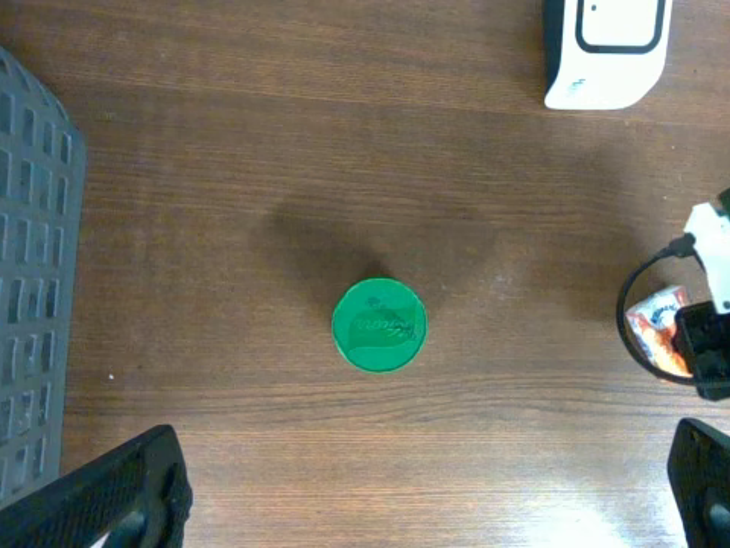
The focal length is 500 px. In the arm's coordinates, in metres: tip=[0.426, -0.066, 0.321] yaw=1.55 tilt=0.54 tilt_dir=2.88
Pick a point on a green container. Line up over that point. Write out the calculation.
Green container: at (379, 324)
Going straight down, the gripper lands at: (378, 347)
Offset right in the image ≈ 0.000 m
Offset up in the image ≈ 0.015 m
Image right, in the arm's axes = (cos(yaw), sin(yaw)) = (cos(1.55), sin(1.55)) = (0.021, 1.000)
Image up, in the arm's axes = (-sin(yaw), cos(yaw)) = (-1.000, 0.021)
Move = offset right × image right + offset up × image up = 0.000 × (0.021, 1.000) + 0.015 × (-1.000, 0.021) = (-0.015, 0.000) m
Target = tip + move = (0.426, -0.066) + (-0.015, 0.000) = (0.411, -0.066) m
Distance to move = √((-0.015)² + 0.000²) = 0.015 m
Lined up before moving (within 0.02 m)? 0.015 < 0.02, so yes
